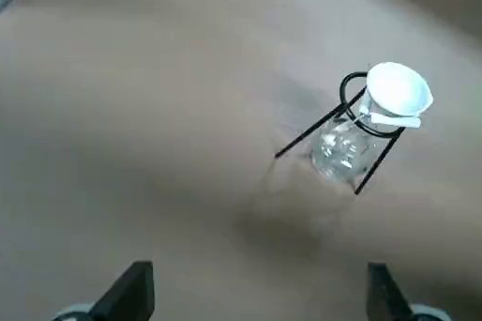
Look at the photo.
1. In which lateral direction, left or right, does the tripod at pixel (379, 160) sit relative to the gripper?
right
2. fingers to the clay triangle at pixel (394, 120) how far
approx. 25.0cm
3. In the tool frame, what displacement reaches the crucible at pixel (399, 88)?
12.1cm right, 8.4cm up, 21.7cm forward
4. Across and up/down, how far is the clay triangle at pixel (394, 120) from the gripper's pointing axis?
11.6cm right, 5.3cm up
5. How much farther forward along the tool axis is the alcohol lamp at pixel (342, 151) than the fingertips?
approx. 30.6cm
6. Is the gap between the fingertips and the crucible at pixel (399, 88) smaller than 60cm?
yep
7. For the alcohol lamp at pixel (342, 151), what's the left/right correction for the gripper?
7.9cm right
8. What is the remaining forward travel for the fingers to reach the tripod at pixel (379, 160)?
approx. 26.8cm
